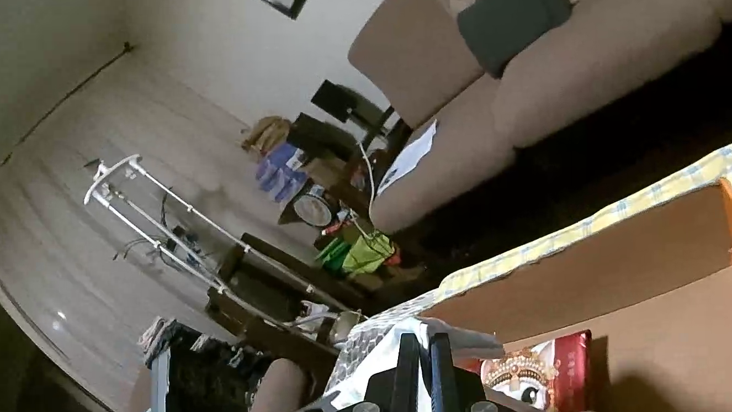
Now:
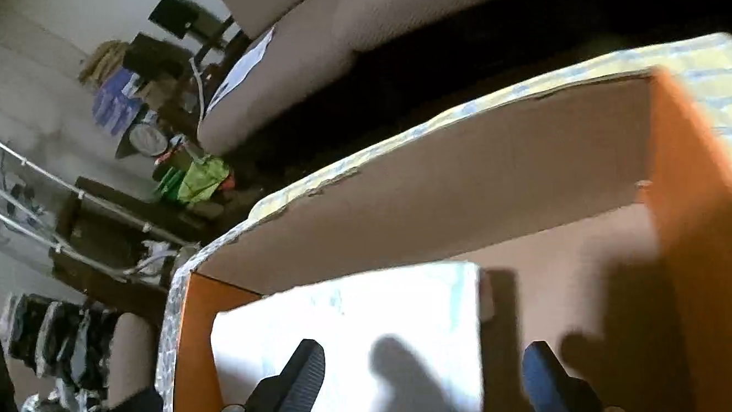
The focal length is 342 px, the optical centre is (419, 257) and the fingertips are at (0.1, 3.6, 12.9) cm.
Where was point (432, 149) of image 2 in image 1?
[600, 241]
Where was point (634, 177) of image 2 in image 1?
[725, 247]
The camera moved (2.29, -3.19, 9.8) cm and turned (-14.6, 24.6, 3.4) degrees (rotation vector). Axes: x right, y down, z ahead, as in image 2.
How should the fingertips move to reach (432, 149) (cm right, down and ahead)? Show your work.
Match in image 1: (600, 241)
Lens distortion: too large to triangulate
Depth by eye ≈ 12.4 cm
Right of the camera = (x - centre x) · depth / focal length = (432 - 419) · 12.4 / 342 = 0.5 cm
Down from the camera = (y - centre y) · depth / focal length = (149 - 257) · 12.4 / 342 = -3.9 cm
Offset = (right, down, depth) - fingertips = (0.5, -3.9, 12.4) - (0.1, 3.6, 12.9) = (0.4, -7.5, -0.5) cm
Between the fingers? no
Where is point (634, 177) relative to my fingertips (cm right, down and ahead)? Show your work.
Match in image 1: (725, 247)
Lens distortion: too large to triangulate
Depth by eye ≈ 13.2 cm
Right of the camera ≈ 9.9 cm
Down from the camera ≈ -3.7 cm
Offset = (right, down, depth) - fingertips = (9.9, -3.7, 13.2) - (0.1, 3.6, 12.9) = (9.8, -7.3, 0.3) cm
Between the fingers? no
